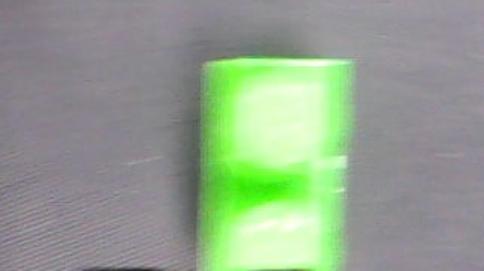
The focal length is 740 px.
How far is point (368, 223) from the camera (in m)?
0.22
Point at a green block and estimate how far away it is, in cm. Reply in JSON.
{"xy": [276, 115], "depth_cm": 16.6}
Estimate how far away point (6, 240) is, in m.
0.22
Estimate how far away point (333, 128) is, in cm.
21.6
